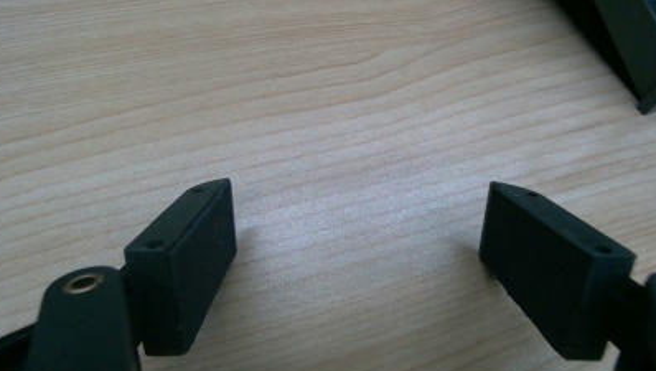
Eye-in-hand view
Operator: What's the distance from my viewpoint to the spot at (155, 50)? (Unit: centimeters) Round it. Format: JSON
Robot: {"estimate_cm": 15}
Operator: What's the distance from my viewpoint to the spot at (383, 63)? (Unit: centimeters) Round it. Format: JSON
Robot: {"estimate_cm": 15}
Operator: What's the distance from my viewpoint to the spot at (589, 183)? (Unit: centimeters) Round it. Format: JSON
Robot: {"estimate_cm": 12}
Operator: What's the distance from my viewpoint to the spot at (251, 254)? (Unit: centimeters) Round it. Format: JSON
Robot: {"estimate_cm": 11}
